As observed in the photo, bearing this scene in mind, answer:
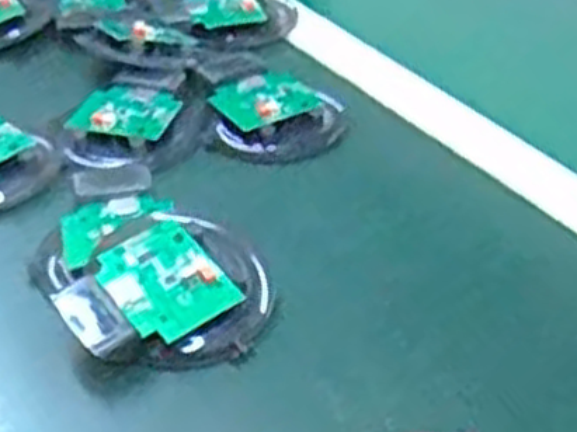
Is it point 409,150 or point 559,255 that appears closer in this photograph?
point 559,255

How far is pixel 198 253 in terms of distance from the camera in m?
0.513

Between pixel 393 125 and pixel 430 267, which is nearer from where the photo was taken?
pixel 430 267

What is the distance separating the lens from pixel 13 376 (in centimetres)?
48.7

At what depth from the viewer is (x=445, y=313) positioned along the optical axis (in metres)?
0.525

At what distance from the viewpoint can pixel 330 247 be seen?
56.1cm

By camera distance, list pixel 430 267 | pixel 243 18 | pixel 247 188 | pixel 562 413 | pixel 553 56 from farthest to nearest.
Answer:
1. pixel 553 56
2. pixel 243 18
3. pixel 247 188
4. pixel 430 267
5. pixel 562 413

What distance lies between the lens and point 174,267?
1.660 ft

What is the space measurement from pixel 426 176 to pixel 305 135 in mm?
82

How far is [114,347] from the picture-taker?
1.587 ft

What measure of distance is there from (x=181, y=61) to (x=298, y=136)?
0.360 feet

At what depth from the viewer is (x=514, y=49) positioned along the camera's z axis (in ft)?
3.443

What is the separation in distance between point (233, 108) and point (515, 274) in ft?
0.687

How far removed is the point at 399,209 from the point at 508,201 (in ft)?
0.210

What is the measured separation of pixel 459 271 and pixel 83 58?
311 mm

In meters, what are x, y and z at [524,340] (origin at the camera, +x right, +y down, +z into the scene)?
(0.114, 0.060, 0.511)

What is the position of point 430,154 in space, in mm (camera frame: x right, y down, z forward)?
(83, -36, 617)

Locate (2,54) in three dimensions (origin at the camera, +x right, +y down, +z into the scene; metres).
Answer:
(-0.202, -0.114, 0.730)

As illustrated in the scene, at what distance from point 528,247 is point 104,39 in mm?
322

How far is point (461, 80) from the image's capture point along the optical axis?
1096 mm

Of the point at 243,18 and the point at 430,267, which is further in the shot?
the point at 243,18

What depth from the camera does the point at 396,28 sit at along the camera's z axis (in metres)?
1.157

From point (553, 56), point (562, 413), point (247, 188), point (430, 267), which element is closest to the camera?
point (562, 413)
